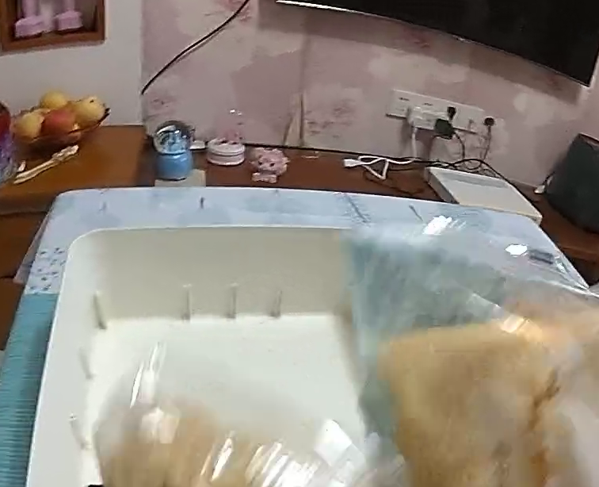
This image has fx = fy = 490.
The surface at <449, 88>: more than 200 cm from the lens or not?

no

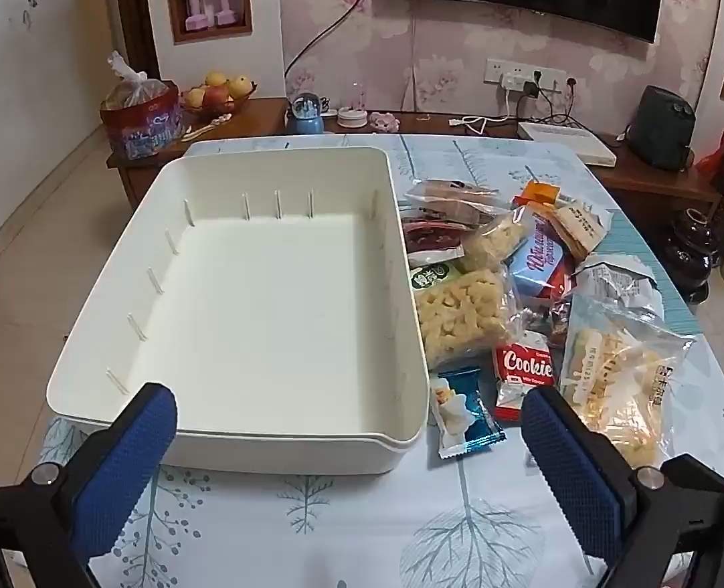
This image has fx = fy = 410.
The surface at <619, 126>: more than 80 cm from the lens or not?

yes

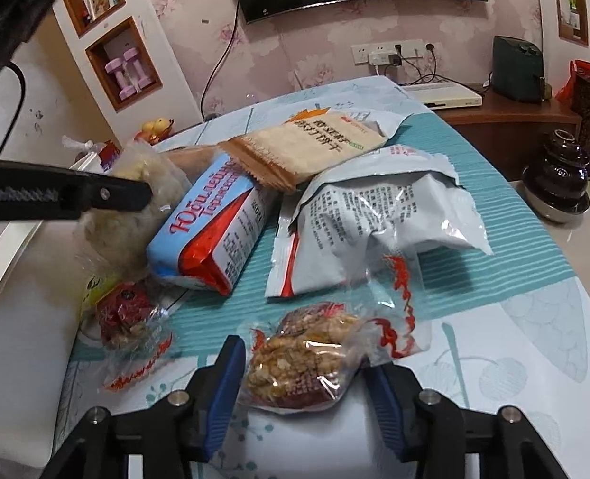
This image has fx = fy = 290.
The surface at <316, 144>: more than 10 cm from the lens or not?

yes

